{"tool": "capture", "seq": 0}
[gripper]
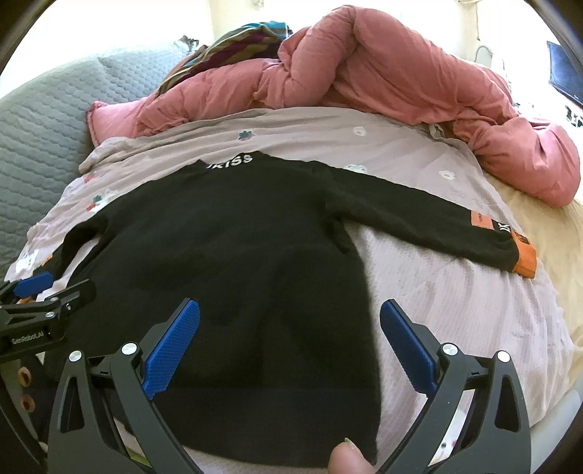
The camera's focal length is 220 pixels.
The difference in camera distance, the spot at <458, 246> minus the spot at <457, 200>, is -3 in.
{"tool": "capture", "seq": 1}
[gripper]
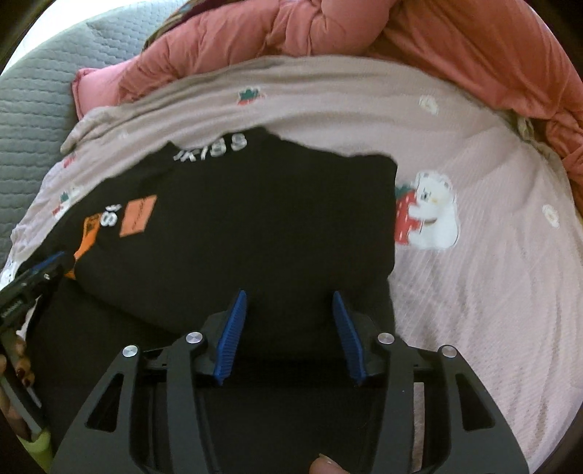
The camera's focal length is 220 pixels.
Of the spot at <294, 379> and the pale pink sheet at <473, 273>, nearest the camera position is the spot at <294, 379>.
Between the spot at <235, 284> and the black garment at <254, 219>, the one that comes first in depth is the spot at <235, 284>.
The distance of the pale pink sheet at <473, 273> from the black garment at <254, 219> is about 7 in.
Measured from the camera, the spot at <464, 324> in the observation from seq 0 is 6 in away.
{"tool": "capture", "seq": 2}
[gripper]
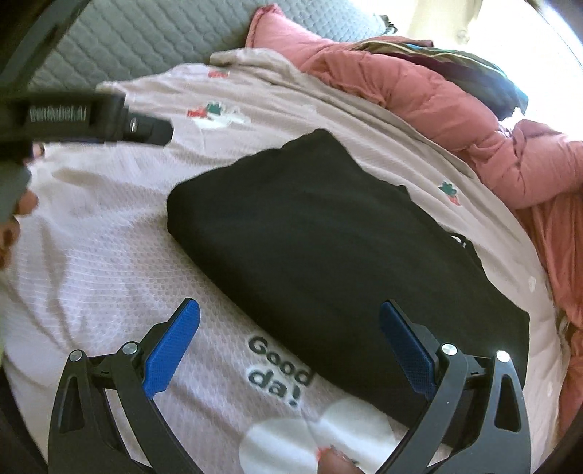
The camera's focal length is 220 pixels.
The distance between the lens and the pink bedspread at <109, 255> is 5 in.
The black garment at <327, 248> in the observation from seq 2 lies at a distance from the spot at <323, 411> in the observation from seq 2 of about 4 in.
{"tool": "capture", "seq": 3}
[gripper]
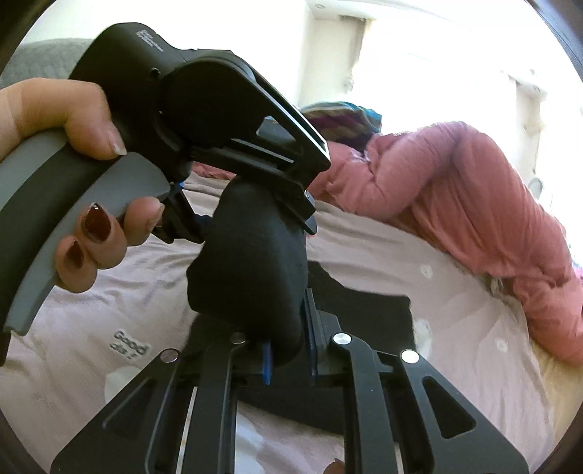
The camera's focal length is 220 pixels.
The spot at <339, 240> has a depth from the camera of 19 in.
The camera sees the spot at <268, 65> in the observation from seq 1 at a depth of 13 in.
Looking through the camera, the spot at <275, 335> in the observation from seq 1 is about 4 in away.
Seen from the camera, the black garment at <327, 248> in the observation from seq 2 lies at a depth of 6 in.
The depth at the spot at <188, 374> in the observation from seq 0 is 5 in.
